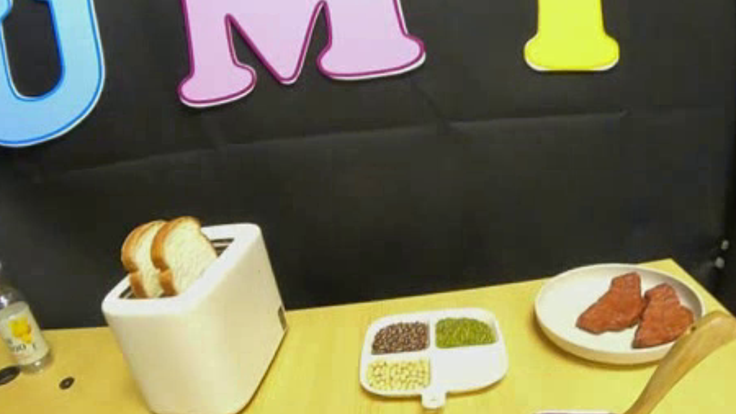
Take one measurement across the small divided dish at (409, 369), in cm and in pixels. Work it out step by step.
Actual size: about 15.7 cm
Opposite edges: (359, 368), (505, 353)
Apparent size = sqrt((505 - 359)^2 + (368 - 353)^2) = 147 px
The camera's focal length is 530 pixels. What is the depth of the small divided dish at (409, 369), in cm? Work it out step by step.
Depth = focal length * actual size / apparent size = 530 * 15.7 / 147 = 56.6 cm
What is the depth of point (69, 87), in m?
0.636
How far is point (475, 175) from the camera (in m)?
0.760
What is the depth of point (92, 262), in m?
0.738
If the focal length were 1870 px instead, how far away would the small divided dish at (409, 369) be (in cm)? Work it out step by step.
Depth = focal length * actual size / apparent size = 1870 * 15.7 / 147 = 199.7 cm
